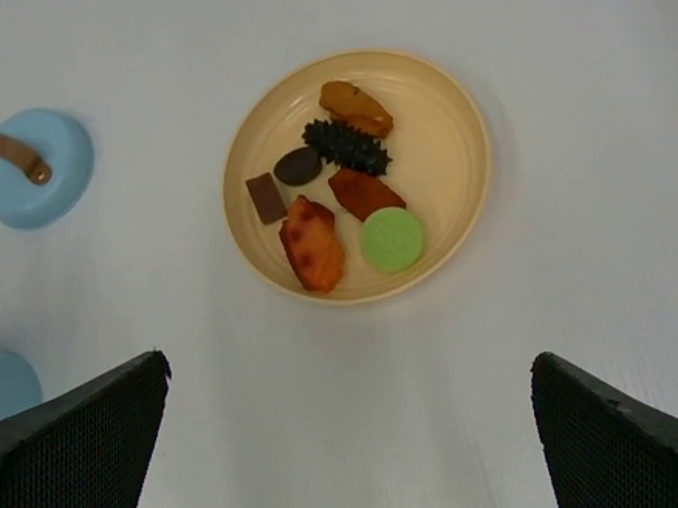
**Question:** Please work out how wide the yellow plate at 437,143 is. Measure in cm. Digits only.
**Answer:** 19.8

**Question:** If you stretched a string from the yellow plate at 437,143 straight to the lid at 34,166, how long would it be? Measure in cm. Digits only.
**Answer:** 33.2

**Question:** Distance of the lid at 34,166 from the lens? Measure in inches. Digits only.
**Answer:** 19.8

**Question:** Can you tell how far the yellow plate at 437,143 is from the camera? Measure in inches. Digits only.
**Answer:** 17.6

